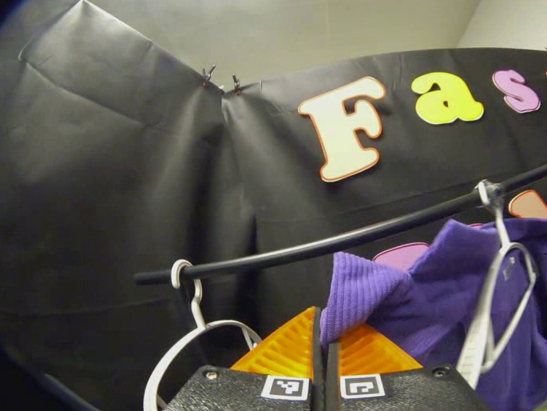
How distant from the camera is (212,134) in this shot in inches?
26.09

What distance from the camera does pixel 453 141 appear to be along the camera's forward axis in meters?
0.542

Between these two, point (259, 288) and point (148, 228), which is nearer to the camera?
point (148, 228)

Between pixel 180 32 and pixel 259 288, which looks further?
pixel 180 32

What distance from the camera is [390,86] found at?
645 mm

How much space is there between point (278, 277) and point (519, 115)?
36.21 inches

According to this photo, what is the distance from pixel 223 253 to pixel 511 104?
983 millimetres

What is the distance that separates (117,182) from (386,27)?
72.89 inches

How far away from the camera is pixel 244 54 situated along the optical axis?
149.3cm

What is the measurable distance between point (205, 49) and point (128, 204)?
161.3 cm

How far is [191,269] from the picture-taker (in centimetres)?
24.5

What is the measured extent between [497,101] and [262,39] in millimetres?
1479

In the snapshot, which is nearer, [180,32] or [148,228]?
[148,228]

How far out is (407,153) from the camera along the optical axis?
584mm

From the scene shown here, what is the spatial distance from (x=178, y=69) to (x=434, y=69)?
0.821 meters

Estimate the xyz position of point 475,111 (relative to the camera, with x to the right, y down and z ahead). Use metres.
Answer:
(0.588, -0.314, 0.530)

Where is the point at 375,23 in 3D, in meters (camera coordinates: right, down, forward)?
(0.608, -1.375, 1.180)

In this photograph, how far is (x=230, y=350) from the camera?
1.449ft

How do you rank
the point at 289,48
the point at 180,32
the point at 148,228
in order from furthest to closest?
the point at 289,48, the point at 180,32, the point at 148,228

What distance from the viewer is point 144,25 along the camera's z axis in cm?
110.5

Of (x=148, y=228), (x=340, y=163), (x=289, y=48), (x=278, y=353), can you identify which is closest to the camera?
(x=278, y=353)

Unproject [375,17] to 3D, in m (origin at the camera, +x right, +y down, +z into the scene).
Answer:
(0.594, -1.397, 1.136)

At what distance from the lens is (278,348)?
0.100 m
